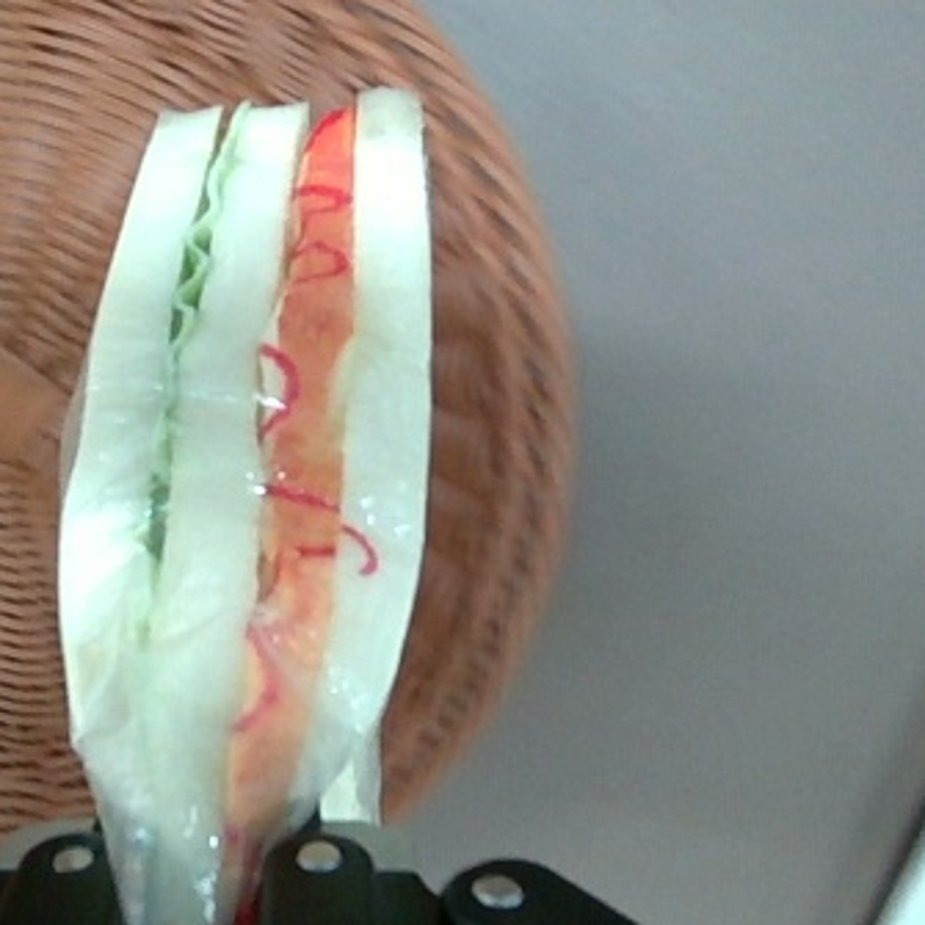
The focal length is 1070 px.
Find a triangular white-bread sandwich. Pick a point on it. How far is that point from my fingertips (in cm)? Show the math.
Where the fingertips would meet: pixel (229, 774), depth ≈ 16.3 cm
Triangular white-bread sandwich: pixel (241, 501), depth ≈ 13.4 cm
Forward = object depth − fingertip depth = 13.4 − 16.3 = -2.9 cm
Right of the fingertips ≈ 0.4 cm
Down from the fingertips ≈ -4.4 cm
Total distance = √(forward² + right² + down²) = √((-2.9)² + 0.4² + (-4.4)²) = 5.3 cm
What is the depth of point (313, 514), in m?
0.134
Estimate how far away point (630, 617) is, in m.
0.319
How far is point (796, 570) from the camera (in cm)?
31.3
